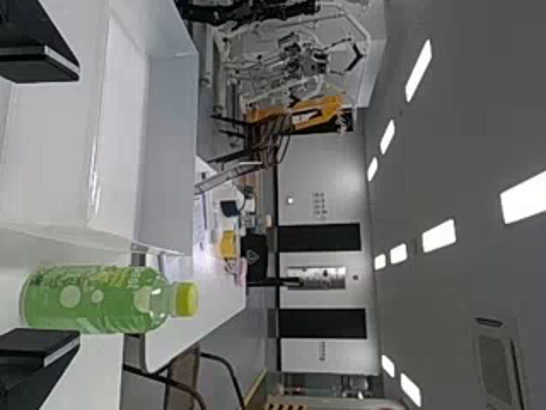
Who's farther from the camera here, the bin @ x=48, y=163 or point x=289, y=183? Return JSON. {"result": "point x=289, y=183"}
If you stretched a string from the bottle @ x=94, y=299 straight to the bin @ x=48, y=163, how long would it be, in cm? Return JSON. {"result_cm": 12}
Need the farther of point x=360, y=195 and the bottle @ x=94, y=299 from the camera. Return JSON. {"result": "point x=360, y=195"}
ok so point x=541, y=76 and point x=316, y=171, which one is further away from the camera in this shot
Return JSON. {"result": "point x=316, y=171"}
Distance, point x=289, y=183 to point x=147, y=46, in cm? Return JSON. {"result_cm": 785}
